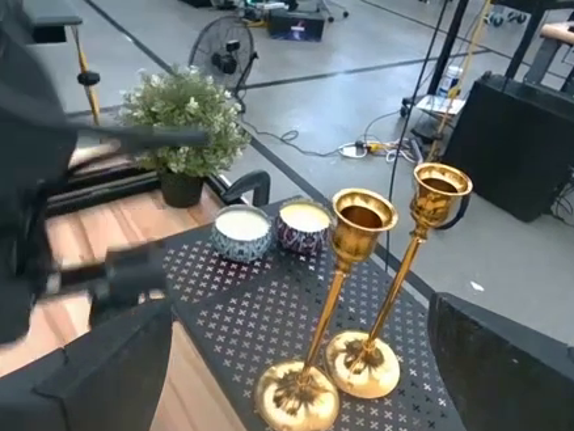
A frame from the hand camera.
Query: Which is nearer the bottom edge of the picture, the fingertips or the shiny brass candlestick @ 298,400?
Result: The shiny brass candlestick @ 298,400
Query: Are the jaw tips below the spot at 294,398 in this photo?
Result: No
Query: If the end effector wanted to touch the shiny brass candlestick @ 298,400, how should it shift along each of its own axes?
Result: Right by 0.6 inches, then down by 6.9 inches, then forward by 6.5 inches
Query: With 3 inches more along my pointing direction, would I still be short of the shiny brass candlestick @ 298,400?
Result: Yes
